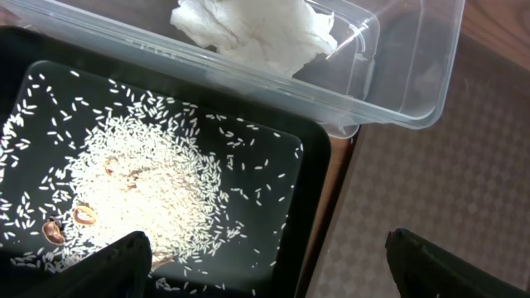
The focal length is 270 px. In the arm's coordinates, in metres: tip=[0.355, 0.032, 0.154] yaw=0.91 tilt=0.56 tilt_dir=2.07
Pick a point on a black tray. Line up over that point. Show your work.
Black tray: at (28, 48)
Going straight down, the gripper lands at: (224, 194)
Offset right in the image ≈ -0.153 m
Offset up in the image ≈ 0.117 m
Image right, in the arm's axes = (cos(yaw), sin(yaw)) = (cos(0.91), sin(0.91)) = (0.614, 0.790)
Image up, in the arm's axes = (-sin(yaw), cos(yaw)) = (-0.790, 0.614)
Move = offset right × image right + offset up × image up = -0.153 × (0.614, 0.790) + 0.117 × (-0.790, 0.614) = (-0.186, -0.049) m
New position = tip + move = (0.355, 0.032) + (-0.186, -0.049) = (0.169, -0.017) m
Distance to move = √((-0.186)² + (-0.049)²) = 0.192 m
Lined up before the move (within 0.02 m)? 0.192 ≥ 0.02, so no
